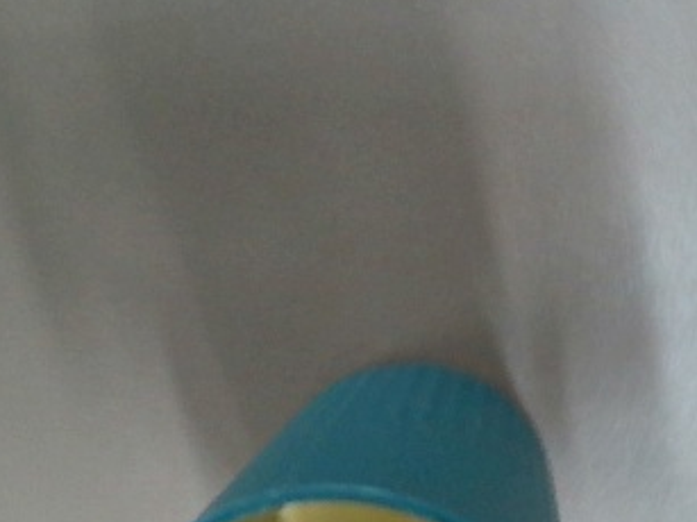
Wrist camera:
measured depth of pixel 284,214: 0.234 m
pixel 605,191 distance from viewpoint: 0.218 m
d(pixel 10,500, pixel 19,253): 0.071 m
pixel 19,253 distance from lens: 0.249 m
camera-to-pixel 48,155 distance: 0.244 m
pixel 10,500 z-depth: 0.259 m
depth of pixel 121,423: 0.250 m
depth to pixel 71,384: 0.251 m
